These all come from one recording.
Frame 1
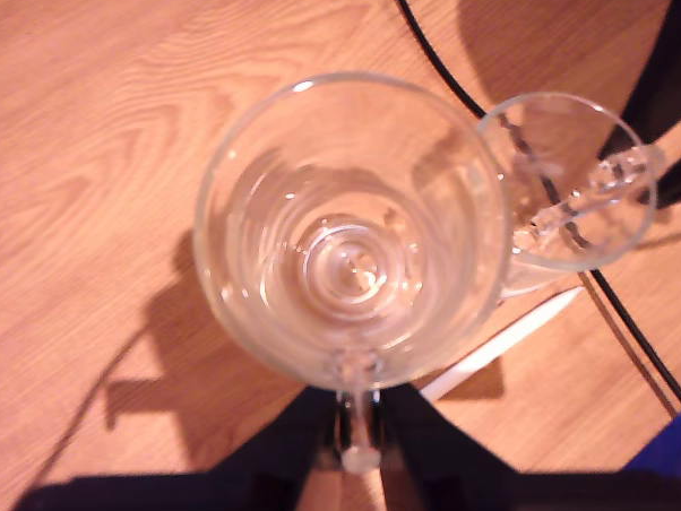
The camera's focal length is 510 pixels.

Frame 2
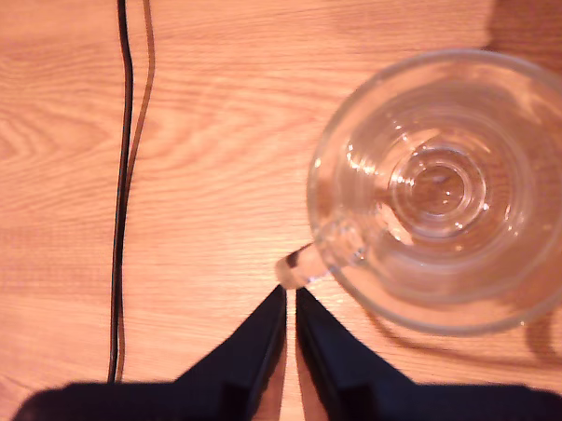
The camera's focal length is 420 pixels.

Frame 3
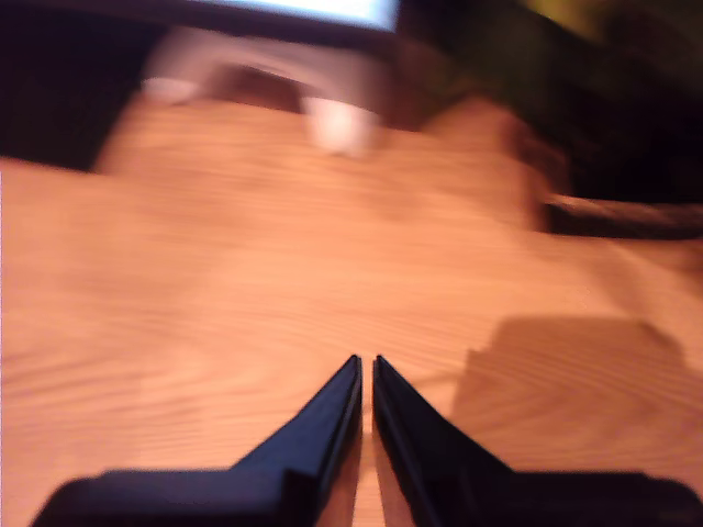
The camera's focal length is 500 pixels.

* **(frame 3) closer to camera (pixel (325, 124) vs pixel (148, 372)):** pixel (148, 372)
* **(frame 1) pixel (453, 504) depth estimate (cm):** 6
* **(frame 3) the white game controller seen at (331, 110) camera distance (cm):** 34
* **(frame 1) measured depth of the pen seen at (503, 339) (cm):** 26
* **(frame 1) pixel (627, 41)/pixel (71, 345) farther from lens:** pixel (627, 41)
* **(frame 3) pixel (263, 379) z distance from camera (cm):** 29
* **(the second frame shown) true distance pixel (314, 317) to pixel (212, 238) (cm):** 14
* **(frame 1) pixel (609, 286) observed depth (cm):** 26
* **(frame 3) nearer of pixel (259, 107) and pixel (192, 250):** pixel (192, 250)
